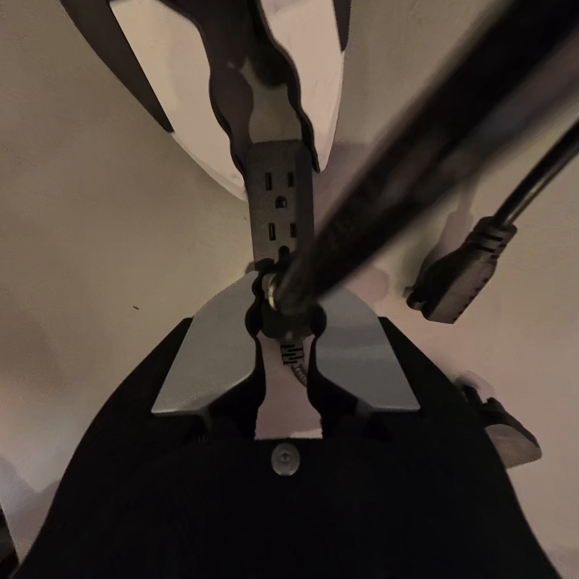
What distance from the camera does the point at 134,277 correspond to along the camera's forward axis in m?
0.178

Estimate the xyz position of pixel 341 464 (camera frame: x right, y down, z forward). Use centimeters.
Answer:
(1.0, 3.6, 4.9)

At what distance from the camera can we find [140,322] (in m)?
0.185

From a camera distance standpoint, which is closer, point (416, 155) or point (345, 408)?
point (416, 155)

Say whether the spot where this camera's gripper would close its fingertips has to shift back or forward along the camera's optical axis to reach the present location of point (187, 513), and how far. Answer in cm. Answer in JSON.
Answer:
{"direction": "back", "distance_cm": 10.3}

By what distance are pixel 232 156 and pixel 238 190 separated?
20 mm

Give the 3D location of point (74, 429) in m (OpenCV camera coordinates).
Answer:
(-0.181, 0.118, 0.204)

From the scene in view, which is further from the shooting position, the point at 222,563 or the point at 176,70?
the point at 176,70

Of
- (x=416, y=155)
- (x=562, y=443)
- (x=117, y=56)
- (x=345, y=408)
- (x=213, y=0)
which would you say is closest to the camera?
(x=416, y=155)

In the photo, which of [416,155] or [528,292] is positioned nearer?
[416,155]

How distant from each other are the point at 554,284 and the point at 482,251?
0.095 meters

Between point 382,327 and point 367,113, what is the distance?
14.0 cm

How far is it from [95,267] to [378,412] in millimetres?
206

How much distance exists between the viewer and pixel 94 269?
0.178 meters

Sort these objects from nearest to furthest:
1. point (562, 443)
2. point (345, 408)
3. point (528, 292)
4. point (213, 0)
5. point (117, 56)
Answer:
point (345, 408) → point (117, 56) → point (213, 0) → point (528, 292) → point (562, 443)

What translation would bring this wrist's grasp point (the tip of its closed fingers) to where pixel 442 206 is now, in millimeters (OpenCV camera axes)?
(103, -49, 17)

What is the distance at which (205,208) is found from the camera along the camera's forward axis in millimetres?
167

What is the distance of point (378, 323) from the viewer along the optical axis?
0.302ft

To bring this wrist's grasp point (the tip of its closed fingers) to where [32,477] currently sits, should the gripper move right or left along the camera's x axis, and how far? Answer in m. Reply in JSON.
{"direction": "left", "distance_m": 0.225}

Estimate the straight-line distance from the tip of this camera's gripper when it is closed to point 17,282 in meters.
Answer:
0.206

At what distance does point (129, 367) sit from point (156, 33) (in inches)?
7.96

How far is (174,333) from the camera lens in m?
0.088

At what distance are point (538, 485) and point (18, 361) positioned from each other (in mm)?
432

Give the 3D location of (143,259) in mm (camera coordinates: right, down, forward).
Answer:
(-105, -22, 175)

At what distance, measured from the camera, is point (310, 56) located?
4.09 inches

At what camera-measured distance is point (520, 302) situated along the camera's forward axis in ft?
0.565

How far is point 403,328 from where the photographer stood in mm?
179
